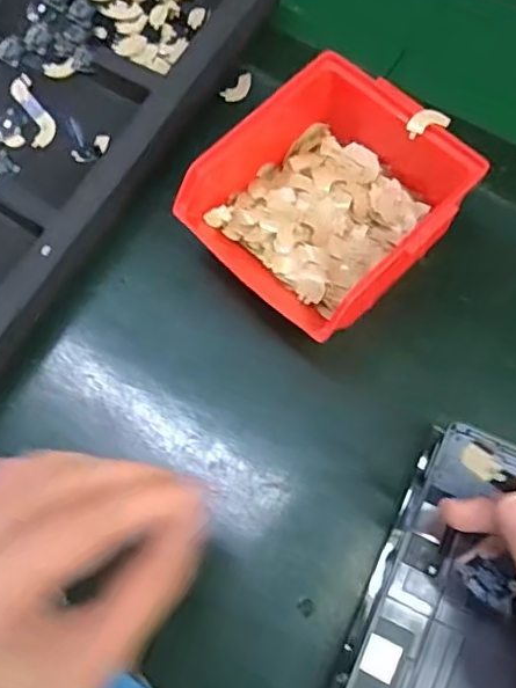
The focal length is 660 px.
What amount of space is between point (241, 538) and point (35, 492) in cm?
14.4

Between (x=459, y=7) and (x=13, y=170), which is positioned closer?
(x=13, y=170)

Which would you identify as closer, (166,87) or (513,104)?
(166,87)

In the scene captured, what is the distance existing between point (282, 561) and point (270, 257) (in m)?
0.173

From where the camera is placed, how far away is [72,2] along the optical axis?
46.0 centimetres

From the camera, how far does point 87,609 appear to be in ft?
0.753

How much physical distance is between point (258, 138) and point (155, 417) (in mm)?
176

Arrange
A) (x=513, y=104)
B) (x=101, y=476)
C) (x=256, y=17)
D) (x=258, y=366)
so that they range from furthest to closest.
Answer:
(x=513, y=104) → (x=256, y=17) → (x=258, y=366) → (x=101, y=476)

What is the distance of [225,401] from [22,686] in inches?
7.52

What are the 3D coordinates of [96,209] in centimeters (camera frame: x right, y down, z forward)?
(-9.6, -8.1, 38.8)

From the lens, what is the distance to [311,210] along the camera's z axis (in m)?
0.403

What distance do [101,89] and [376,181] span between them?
194 mm

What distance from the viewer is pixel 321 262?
1.297 ft

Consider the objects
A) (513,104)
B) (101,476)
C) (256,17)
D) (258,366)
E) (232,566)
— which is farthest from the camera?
(513,104)

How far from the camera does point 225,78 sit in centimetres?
44.4

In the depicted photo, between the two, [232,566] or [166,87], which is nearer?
[232,566]

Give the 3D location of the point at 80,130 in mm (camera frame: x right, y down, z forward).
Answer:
(-117, -141, 428)

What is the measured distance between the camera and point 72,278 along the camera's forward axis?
1.300 ft

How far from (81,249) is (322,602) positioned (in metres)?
0.241

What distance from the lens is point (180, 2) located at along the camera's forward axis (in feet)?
1.515

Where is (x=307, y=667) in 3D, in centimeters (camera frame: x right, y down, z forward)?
(2.5, 16.1, 32.9)

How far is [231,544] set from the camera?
0.350 metres

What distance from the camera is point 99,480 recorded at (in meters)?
0.241
